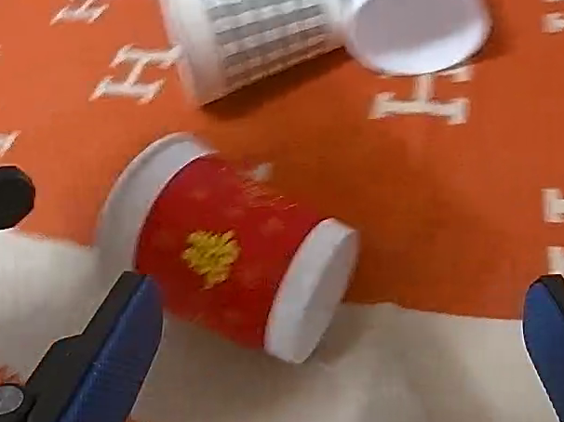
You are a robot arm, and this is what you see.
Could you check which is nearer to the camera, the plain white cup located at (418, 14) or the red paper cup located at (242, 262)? the red paper cup
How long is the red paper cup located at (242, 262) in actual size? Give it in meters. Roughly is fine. about 0.09 m
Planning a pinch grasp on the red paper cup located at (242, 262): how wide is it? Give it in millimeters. about 55 mm
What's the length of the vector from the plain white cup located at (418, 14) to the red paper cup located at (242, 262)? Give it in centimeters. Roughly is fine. about 15 cm
